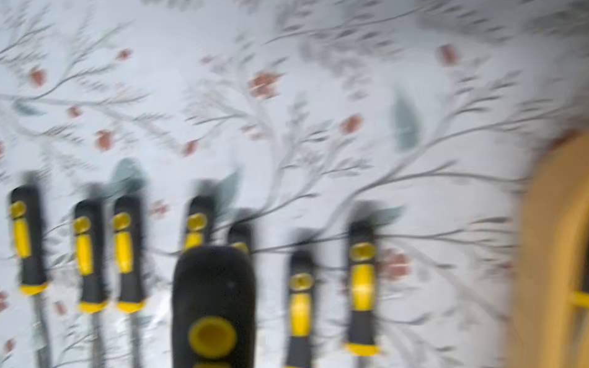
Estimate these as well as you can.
Depth reading at the point at (269, 50)? Round it.
22 cm

what depth is the point at (289, 179) at
Round it.
23 cm

In this photo, does the point at (345, 48) lie less than 40 cm from the point the shot was taken from?
Yes

How far is the point at (237, 40) away from the point at (486, 285)? Round it.
17 cm

Can you tell how far the point at (346, 62) is from the camera? Round it.
22 cm

How far off is the point at (486, 285) from whoever took this picture? Round it.
22 cm

